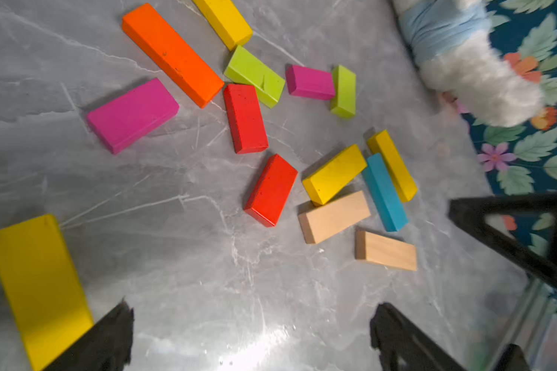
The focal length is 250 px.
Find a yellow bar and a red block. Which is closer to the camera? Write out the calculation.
Yellow bar: at (28, 248), depth ≈ 14.1 cm
Red block: at (264, 205), depth ≈ 22.1 cm
Comparison: 14.1 < 22.1
Answer: yellow bar
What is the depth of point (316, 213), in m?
0.25
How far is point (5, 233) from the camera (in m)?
0.14
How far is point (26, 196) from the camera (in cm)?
15.7
